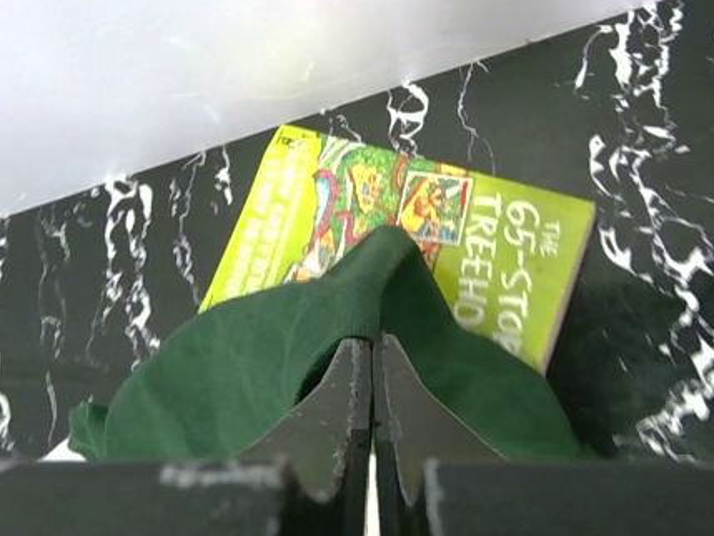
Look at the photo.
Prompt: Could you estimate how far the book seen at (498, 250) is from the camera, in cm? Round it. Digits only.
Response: 34

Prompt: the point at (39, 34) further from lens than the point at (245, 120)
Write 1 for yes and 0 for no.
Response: 0

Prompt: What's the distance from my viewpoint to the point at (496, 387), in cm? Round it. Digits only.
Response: 29

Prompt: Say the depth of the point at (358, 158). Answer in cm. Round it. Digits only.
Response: 38

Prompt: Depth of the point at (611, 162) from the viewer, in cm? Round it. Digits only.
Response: 36

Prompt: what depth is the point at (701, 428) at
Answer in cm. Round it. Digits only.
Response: 31

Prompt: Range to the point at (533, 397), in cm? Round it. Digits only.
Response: 30

